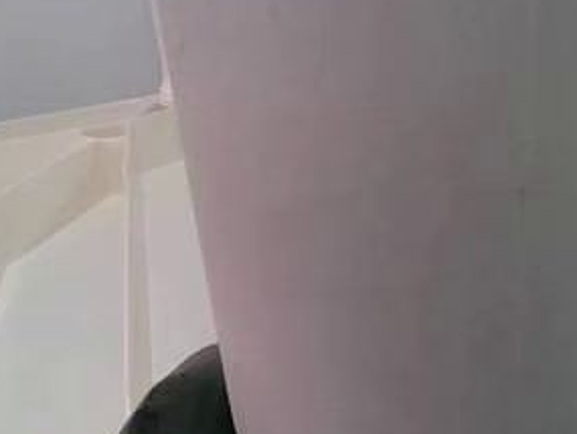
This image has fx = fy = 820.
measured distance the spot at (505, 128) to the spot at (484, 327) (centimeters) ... 1.3
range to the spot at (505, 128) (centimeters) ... 5.2
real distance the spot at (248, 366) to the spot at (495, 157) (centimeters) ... 2.5
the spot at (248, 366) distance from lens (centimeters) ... 6.3
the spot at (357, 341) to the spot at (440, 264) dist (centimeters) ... 0.8
